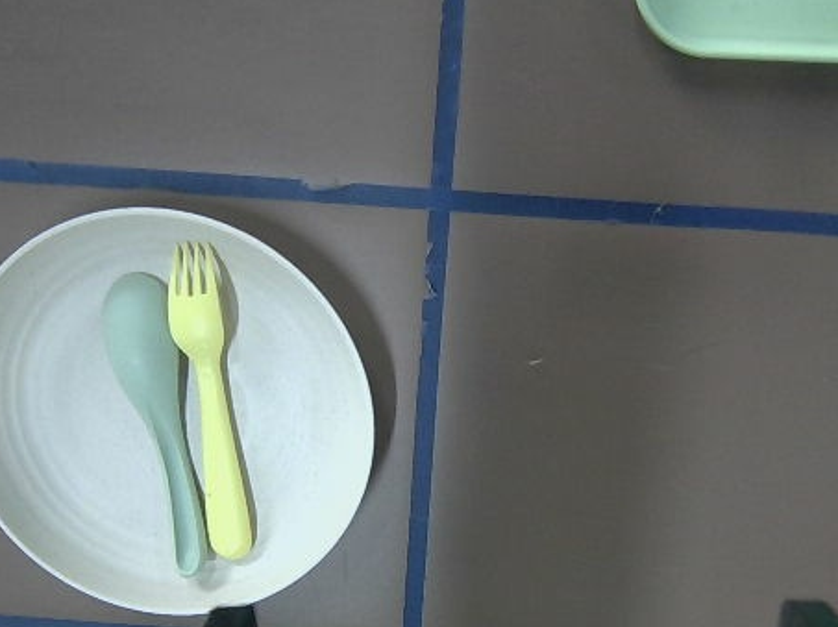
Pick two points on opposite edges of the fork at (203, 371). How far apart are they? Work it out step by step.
True size ≈ 15.3 cm
Edges: (186, 242), (228, 557)
Apparent size = √((228 - 186)² + (557 - 242)²) = 318 px
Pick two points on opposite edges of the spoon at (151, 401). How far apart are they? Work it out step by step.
True size ≈ 14.7 cm
Edges: (127, 275), (184, 573)
Apparent size = √((184 - 127)² + (573 - 275)²) = 303 px
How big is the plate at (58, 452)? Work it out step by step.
True size ≈ 19.8 cm
Edges: (9, 258), (315, 564)
Apparent size = √((315 - 9)² + (564 - 258)²) = 433 px
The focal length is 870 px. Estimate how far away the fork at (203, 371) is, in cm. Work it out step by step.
Distance from the camera = focal length × true size / apparent size = 870 × 15.3 / 318 = 41.9 cm
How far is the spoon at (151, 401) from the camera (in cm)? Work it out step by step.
Distance from the camera = focal length × true size / apparent size = 870 × 14.7 / 303 = 42.2 cm
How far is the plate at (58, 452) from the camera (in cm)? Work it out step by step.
Distance from the camera = focal length × true size / apparent size = 870 × 19.8 / 433 = 39.8 cm
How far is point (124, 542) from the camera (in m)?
0.439
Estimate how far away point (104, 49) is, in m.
0.382
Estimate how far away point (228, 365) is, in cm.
42.0
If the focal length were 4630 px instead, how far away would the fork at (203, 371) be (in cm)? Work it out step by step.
Distance from the camera = focal length × true size / apparent size = 4630 × 15.3 / 318 = 222.8 cm
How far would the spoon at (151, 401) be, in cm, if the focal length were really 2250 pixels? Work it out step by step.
Distance from the camera = focal length × true size / apparent size = 2250 × 14.7 / 303 = 109.2 cm
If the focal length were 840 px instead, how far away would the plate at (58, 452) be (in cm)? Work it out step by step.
Distance from the camera = focal length × true size / apparent size = 840 × 19.8 / 433 = 38.4 cm
